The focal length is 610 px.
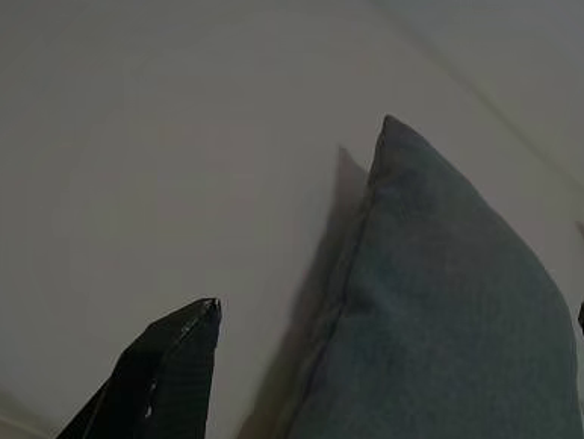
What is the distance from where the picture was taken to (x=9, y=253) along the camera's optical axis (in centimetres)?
37.4

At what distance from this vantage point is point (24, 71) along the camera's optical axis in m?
0.465

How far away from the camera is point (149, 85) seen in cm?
52.3

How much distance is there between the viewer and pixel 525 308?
435 mm

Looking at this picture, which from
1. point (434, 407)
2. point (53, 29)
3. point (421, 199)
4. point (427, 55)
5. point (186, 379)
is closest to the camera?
point (186, 379)

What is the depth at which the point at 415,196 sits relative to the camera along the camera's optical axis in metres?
0.442

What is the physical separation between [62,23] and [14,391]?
1.019 ft

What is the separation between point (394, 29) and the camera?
2.915 feet

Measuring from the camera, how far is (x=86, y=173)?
0.435m

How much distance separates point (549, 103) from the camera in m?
0.904

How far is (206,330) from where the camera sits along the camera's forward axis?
4.20 inches

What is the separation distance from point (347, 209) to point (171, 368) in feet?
1.545

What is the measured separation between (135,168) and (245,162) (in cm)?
10.0

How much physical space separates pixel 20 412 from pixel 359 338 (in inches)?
7.28

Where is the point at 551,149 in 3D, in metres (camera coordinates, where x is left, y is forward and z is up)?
(-0.410, 0.938, 0.111)

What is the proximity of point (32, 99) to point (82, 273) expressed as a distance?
0.145m

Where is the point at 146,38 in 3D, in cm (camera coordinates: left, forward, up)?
(12.8, 56.2, 16.0)

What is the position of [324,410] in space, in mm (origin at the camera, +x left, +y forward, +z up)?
(-16, 305, -96)

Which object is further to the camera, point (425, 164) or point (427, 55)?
point (427, 55)

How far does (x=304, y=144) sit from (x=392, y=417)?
12.90 inches

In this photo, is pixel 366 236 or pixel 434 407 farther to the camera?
pixel 366 236

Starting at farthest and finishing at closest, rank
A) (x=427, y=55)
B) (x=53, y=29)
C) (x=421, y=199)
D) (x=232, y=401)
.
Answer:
(x=427, y=55)
(x=53, y=29)
(x=421, y=199)
(x=232, y=401)

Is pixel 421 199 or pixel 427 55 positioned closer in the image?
pixel 421 199
